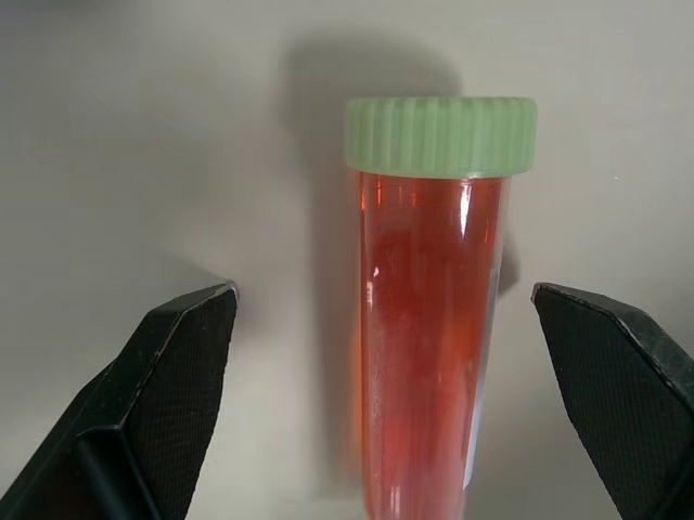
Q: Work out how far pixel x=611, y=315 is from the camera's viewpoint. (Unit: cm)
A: Around 7.2 cm
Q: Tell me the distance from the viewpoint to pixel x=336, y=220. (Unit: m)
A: Around 0.100 m
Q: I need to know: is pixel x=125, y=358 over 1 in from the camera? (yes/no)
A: Yes
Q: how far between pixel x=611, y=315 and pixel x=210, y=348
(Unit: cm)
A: Around 7.3 cm
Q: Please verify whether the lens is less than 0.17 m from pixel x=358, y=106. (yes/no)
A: Yes
